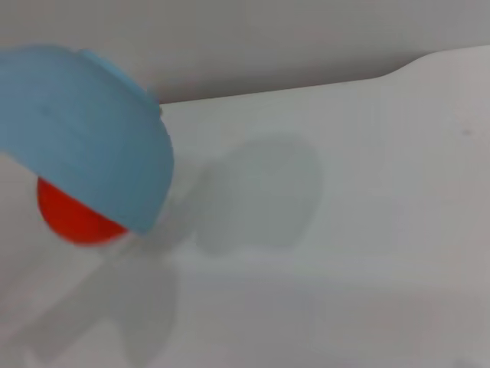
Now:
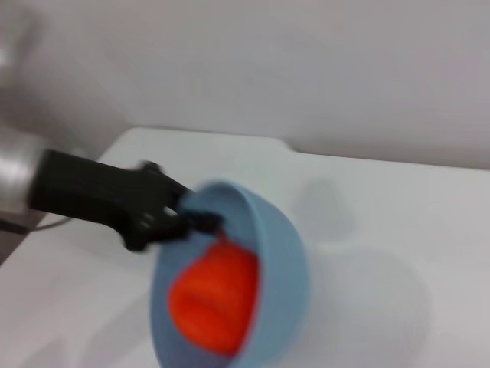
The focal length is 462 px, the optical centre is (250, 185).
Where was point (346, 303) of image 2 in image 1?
[211, 231]
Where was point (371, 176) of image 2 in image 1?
[223, 113]
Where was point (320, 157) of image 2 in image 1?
[175, 105]
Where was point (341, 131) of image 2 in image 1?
[190, 75]
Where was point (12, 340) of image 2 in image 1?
out of view
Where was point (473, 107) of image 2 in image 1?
[294, 27]
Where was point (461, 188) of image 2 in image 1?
[298, 106]
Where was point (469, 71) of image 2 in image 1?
out of view
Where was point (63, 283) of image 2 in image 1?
out of view
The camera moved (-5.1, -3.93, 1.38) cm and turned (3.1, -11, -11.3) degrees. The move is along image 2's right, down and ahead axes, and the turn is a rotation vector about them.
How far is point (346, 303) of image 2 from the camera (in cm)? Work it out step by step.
Same point in image 1: (211, 231)
Lens distortion: small
Without the rotation = (211, 231) rotated by (-3.1, 11, 11.3) degrees = (289, 256)
Parallax in x = 289 - 346 = -57 px
Pixels from centre = 289 - 250 = 39 px
Depth = (focal length * move right - pixels from centre * move ahead) / parallax = (462 * (-5.1) - 39 * 1.38) / (-57) = (-2356.2 - 53.82) / (-57) = -2410.02 / (-57) = 42.3 cm
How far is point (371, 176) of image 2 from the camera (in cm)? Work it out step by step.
Same point in image 1: (223, 113)
Lens distortion: small
Without the rotation = (223, 113) rotated by (-3.1, 11, 11.3) degrees = (324, 143)
Parallax in x = 324 - 371 = -47 px
Pixels from centre = 324 - 250 = 74 px
Depth = (focal length * move right - pixels from centre * move ahead) / parallax = (462 * (-5.1) - 74 * 1.38) / (-47) = (-2356.2 - 102.12) / (-47) = -2458.32 / (-47) = 52.3 cm
